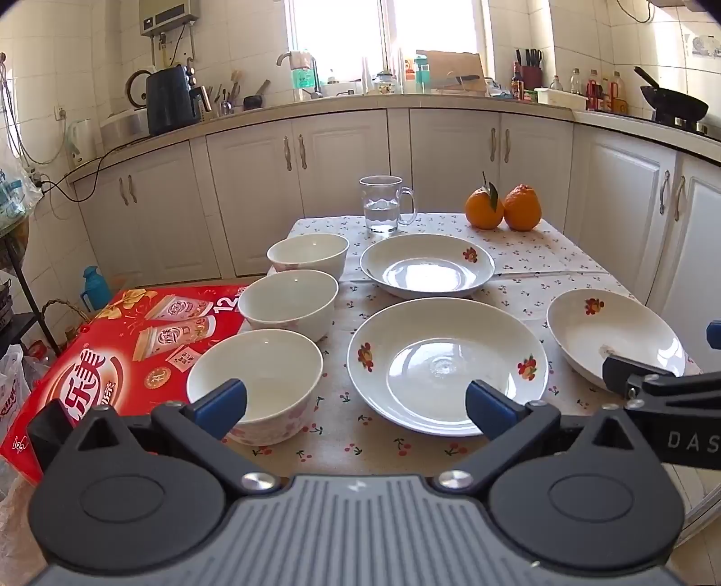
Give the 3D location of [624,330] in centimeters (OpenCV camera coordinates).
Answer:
(32.7, 3.4, 31.3)

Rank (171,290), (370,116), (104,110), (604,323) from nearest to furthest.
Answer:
(604,323) → (171,290) → (370,116) → (104,110)

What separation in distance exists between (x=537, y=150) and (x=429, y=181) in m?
0.515

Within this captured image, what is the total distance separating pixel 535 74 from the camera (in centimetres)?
127.3

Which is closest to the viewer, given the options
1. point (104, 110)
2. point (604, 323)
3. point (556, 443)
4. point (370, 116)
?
point (556, 443)

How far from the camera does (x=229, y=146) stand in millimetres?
1194

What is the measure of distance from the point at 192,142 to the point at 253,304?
1201mm

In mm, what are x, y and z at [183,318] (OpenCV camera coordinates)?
(-267, 23, 469)

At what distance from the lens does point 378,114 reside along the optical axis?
44.93 inches

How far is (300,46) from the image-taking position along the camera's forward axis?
4.606ft

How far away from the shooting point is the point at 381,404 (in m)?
0.257

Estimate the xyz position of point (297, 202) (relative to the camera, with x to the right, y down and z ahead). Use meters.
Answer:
(-0.246, -0.419, 1.337)

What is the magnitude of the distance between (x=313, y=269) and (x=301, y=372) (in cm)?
16.2

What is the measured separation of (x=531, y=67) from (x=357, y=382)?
187.6 centimetres

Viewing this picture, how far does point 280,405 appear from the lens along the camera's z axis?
282 millimetres

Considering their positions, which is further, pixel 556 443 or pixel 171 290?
pixel 171 290

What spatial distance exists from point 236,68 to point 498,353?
1.850m

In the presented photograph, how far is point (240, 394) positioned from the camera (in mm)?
123

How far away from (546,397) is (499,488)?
0.856ft

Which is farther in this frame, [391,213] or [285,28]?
[285,28]

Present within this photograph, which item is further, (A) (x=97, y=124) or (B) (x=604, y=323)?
(A) (x=97, y=124)

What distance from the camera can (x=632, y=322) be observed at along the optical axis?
0.311m

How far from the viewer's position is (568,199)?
1283mm
